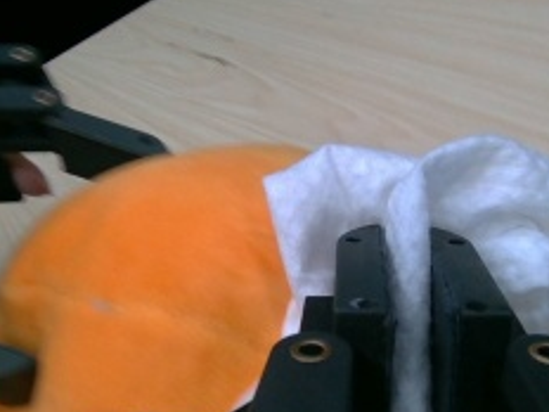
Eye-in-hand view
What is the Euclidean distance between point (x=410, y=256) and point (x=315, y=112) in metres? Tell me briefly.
Looks like 0.225 m.
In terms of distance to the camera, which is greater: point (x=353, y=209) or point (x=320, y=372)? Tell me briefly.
Point (x=353, y=209) is farther.
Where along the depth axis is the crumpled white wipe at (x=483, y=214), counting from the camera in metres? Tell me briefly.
I'd estimate 0.102 m.
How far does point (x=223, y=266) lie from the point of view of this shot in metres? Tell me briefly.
Close to 0.108 m.
